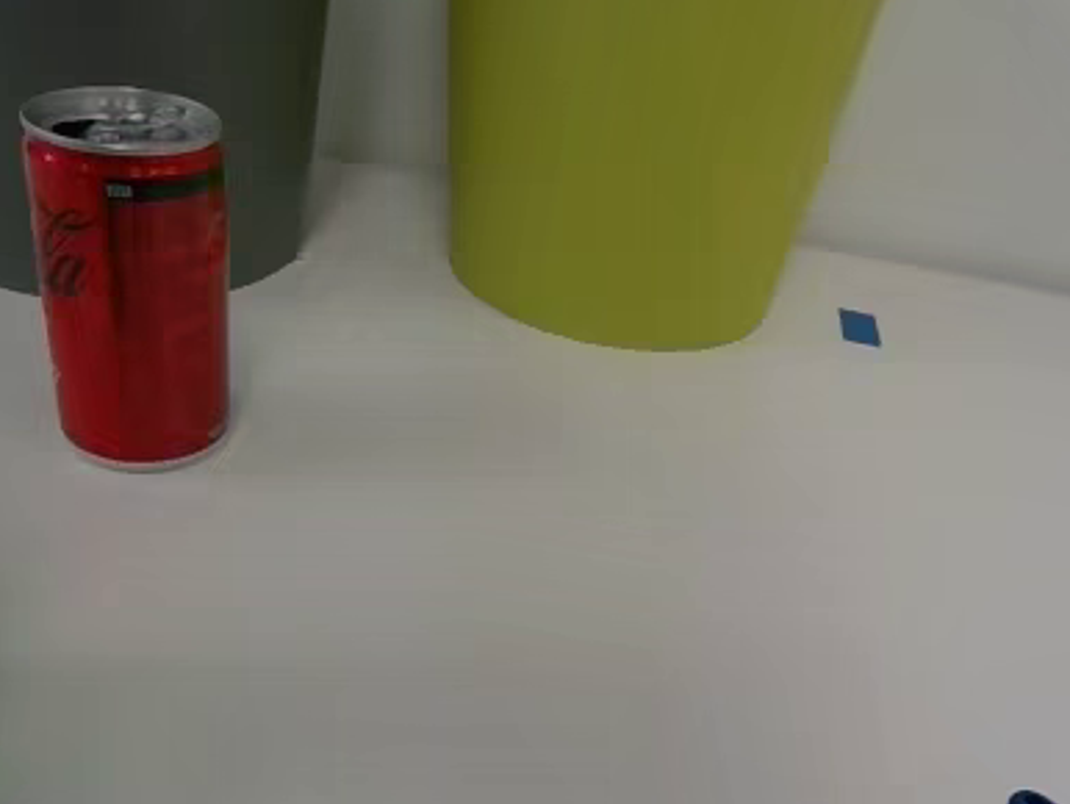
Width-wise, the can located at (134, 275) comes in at 0.052 metres.
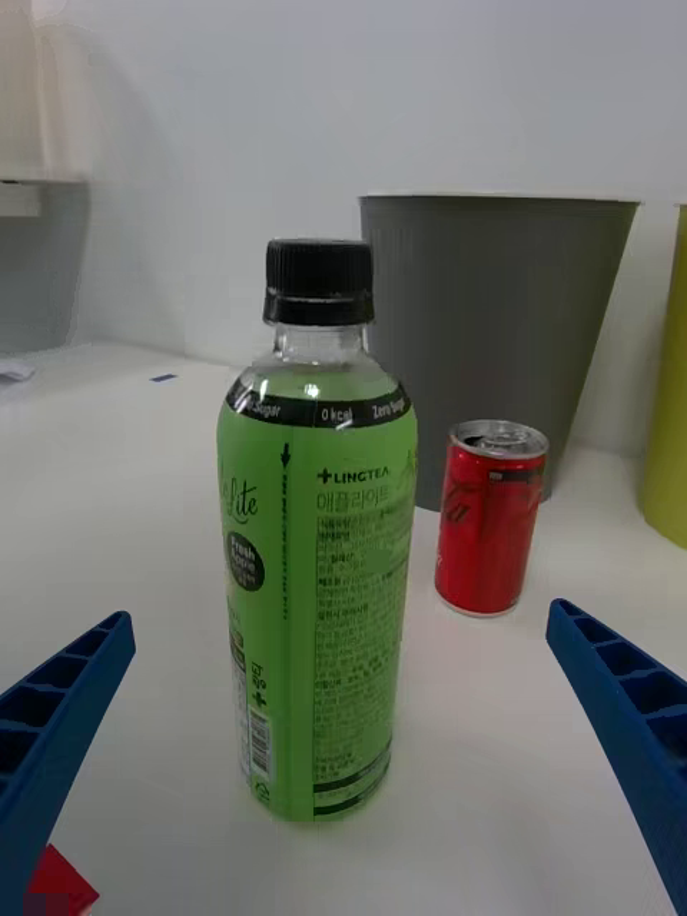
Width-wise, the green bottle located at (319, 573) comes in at 0.059 metres.
